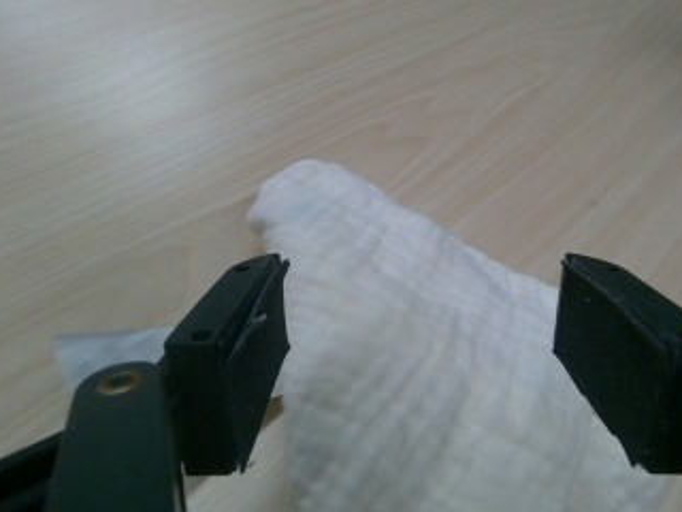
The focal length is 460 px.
Depth reading at point (282, 126)? (in centimetres) Just the number. -> 24.3
Between point (60, 254) and point (299, 363), which is at greater depth? -> point (60, 254)
quick q: point (327, 308) under 6 cm from the cam? -> No.
Depth check: which is nearer the camera, point (663, 222) or point (578, 421)? -> point (578, 421)
please estimate depth for point (233, 408)
(in centimetres) Just the number. -> 7.0
Now find how far point (282, 126) is from point (60, 254). (in centimetres) Just the number. -> 11.7
